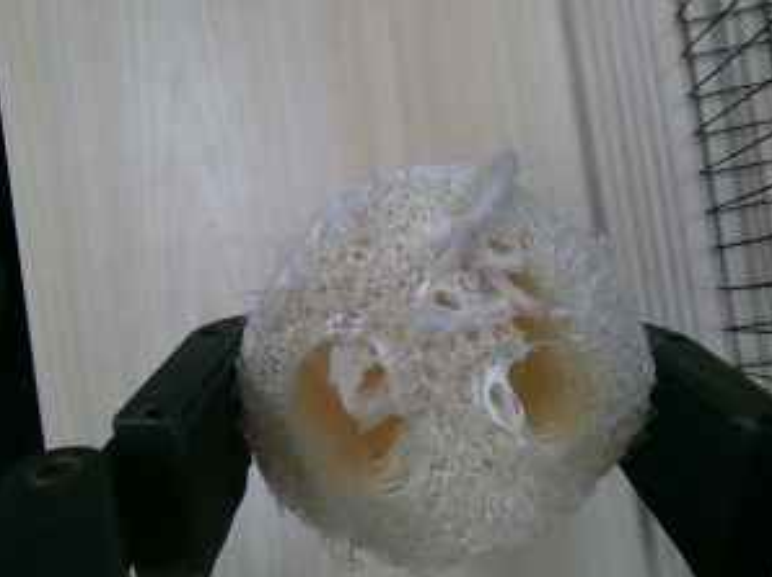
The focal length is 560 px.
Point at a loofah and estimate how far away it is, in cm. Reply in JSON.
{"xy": [444, 366], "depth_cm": 7.2}
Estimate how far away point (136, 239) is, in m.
0.206
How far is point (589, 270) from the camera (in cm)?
7.3
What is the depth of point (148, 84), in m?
0.206
